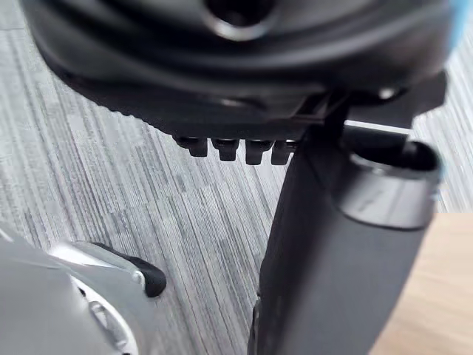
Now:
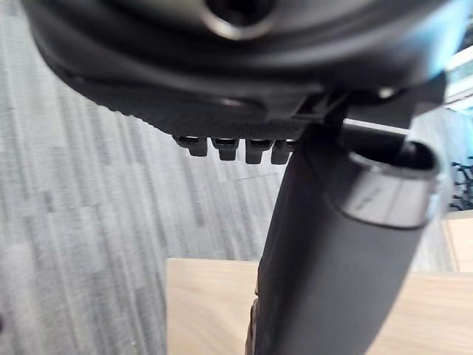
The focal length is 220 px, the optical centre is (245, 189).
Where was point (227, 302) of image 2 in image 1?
hidden
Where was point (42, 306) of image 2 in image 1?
[191, 269]
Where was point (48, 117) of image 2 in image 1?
hidden
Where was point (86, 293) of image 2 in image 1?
[220, 259]
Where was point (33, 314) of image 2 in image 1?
[186, 276]
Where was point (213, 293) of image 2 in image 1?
hidden
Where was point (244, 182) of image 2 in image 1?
hidden
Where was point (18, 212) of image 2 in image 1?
[165, 194]
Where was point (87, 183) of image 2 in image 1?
[208, 167]
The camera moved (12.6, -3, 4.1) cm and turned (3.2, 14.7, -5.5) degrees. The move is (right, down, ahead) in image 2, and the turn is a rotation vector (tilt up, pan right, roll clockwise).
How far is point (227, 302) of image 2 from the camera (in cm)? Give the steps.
Same point in image 1: hidden, so can't triangulate
Depth by eye ≈ 32.4 cm
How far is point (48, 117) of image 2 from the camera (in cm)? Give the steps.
Same point in image 1: hidden, so can't triangulate
Depth by eye ≈ 50.2 cm
